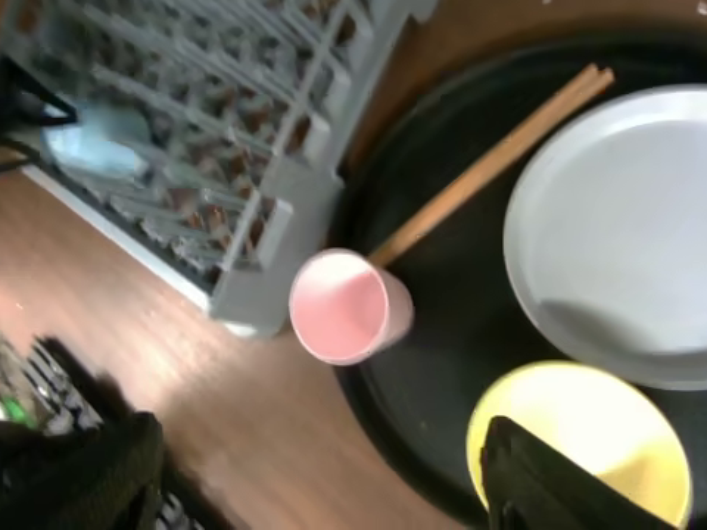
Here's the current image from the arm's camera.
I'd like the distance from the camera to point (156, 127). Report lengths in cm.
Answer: 54.2 cm
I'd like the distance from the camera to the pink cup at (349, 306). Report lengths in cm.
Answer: 37.0 cm
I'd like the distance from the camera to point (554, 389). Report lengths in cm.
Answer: 32.3 cm
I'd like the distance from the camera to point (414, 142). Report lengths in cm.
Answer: 41.3 cm
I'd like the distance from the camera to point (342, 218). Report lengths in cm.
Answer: 41.7 cm
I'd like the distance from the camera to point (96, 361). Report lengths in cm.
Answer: 57.0 cm
